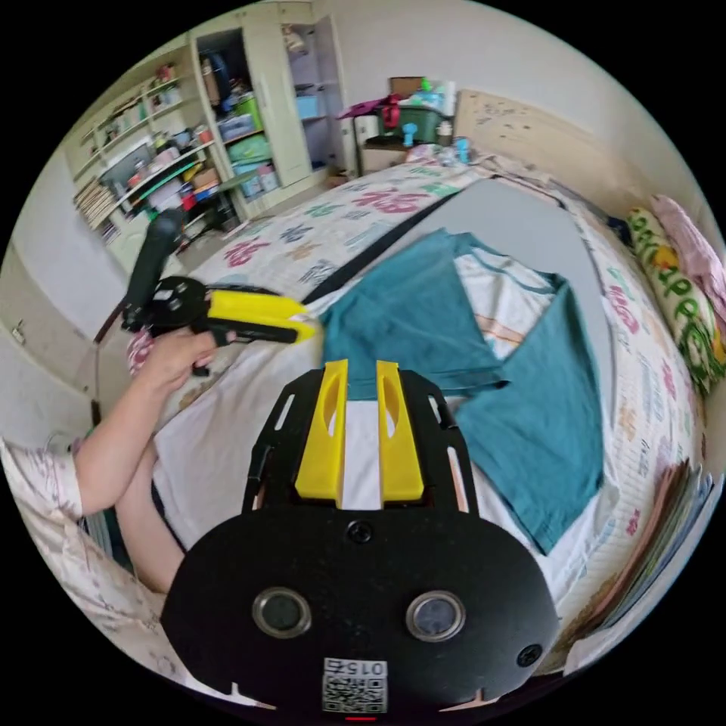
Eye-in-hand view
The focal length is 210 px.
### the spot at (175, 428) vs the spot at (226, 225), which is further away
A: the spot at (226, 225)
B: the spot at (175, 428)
A

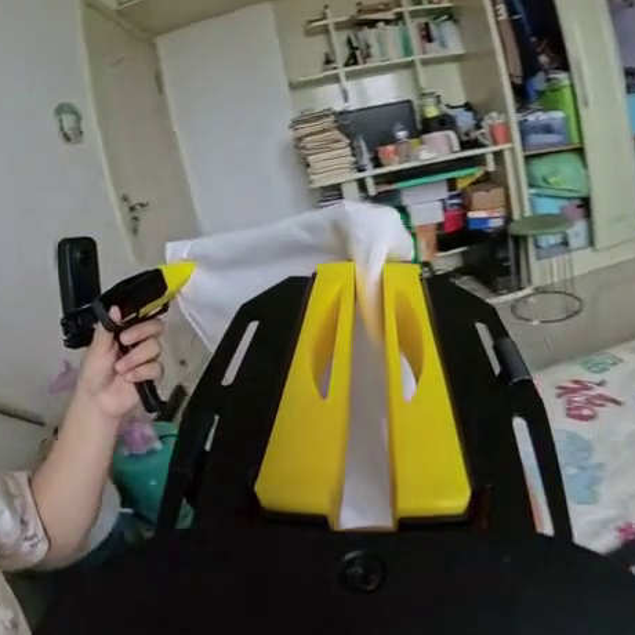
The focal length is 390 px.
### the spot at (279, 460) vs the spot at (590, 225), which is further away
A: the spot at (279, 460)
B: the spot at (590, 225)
B

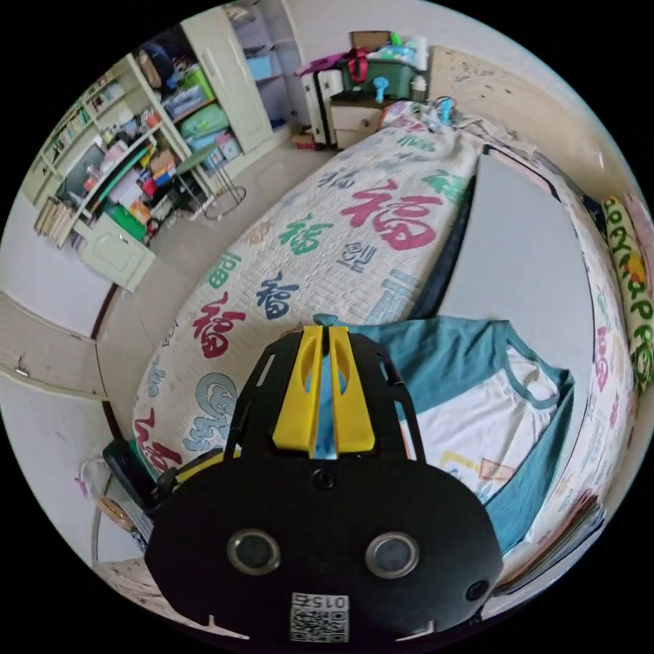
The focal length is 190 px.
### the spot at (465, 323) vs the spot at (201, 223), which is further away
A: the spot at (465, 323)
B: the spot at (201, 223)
B

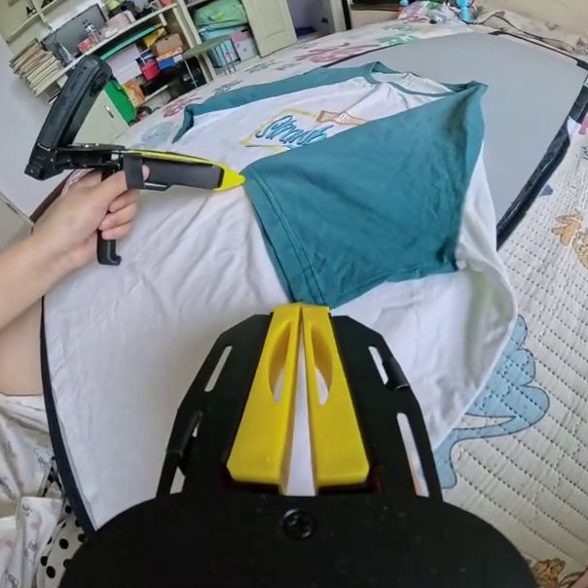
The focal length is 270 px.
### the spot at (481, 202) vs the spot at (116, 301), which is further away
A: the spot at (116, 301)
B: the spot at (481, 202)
A

